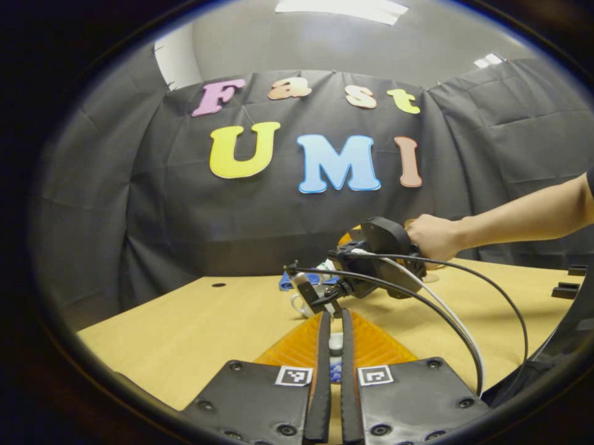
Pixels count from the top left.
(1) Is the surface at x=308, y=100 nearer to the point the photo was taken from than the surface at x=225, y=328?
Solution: No
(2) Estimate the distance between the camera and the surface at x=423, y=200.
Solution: Approximately 0.861 m
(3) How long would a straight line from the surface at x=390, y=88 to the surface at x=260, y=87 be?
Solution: Approximately 0.874 m
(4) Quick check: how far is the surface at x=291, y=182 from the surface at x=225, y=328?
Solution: Approximately 0.700 m
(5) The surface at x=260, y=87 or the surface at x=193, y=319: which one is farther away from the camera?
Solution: The surface at x=260, y=87
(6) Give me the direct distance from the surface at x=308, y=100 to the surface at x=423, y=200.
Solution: Approximately 0.908 m
